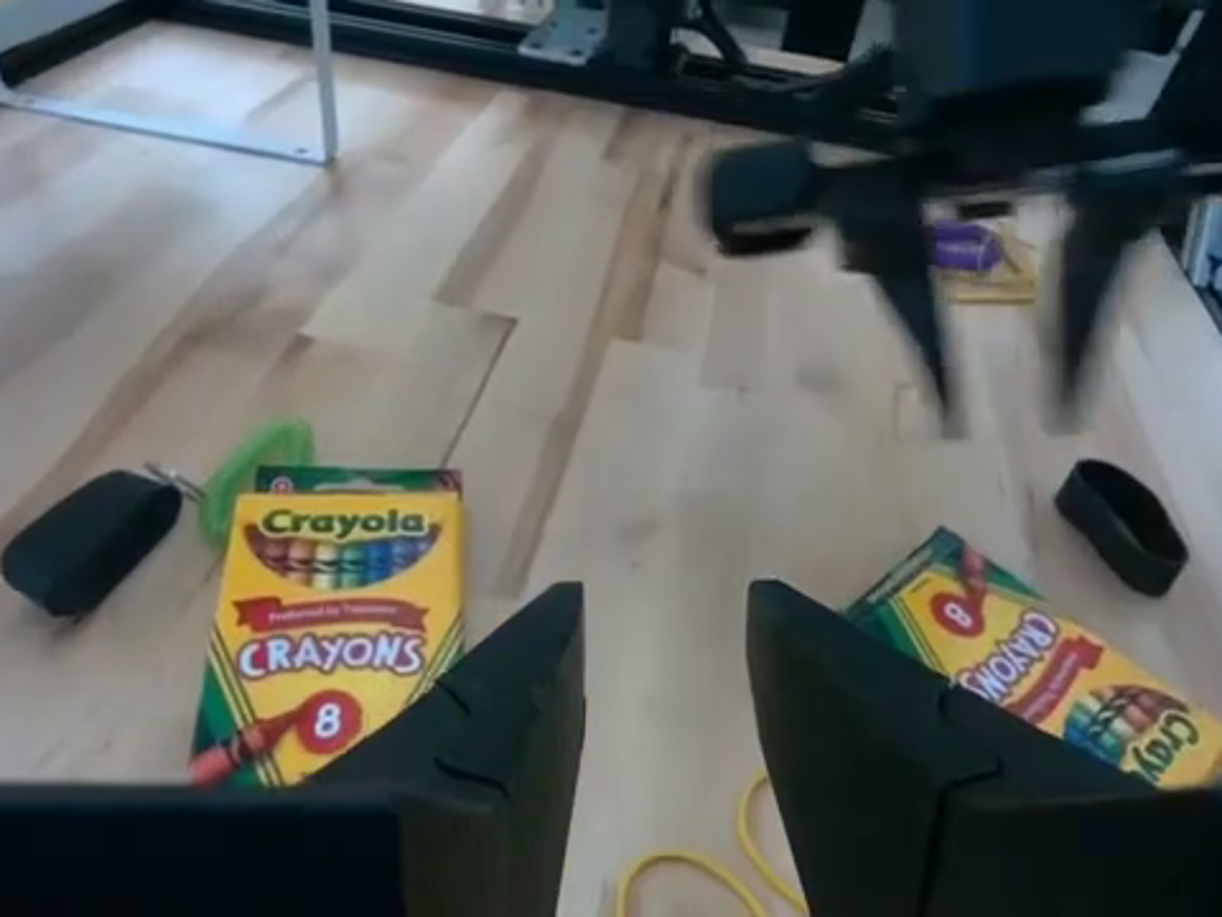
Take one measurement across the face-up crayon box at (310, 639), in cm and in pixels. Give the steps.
Physical span ≈ 7.0 cm
Edges: (212, 639), (462, 639)
Apparent span = 462 - 212 = 250 px
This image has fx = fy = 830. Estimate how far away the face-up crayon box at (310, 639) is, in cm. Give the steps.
Depth = focal length * physical span / apparent span = 830 * 7.0 / 250 = 23.2 cm
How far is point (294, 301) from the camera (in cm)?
37.7
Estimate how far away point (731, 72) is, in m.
0.590
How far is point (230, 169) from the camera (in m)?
0.459
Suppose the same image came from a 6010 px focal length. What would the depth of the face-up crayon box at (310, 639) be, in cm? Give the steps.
Depth = focal length * physical span / apparent span = 6010 * 7.0 / 250 = 168.3 cm
